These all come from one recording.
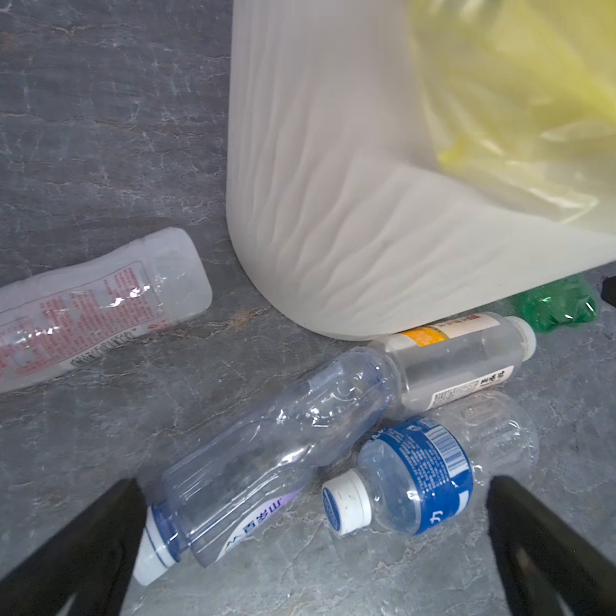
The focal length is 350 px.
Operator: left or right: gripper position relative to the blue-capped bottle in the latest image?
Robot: left
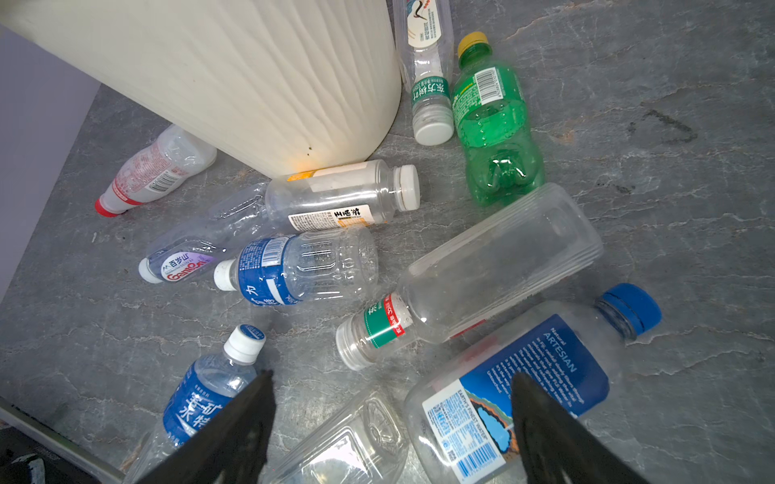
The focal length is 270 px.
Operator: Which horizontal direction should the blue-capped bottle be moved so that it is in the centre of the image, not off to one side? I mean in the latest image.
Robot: left
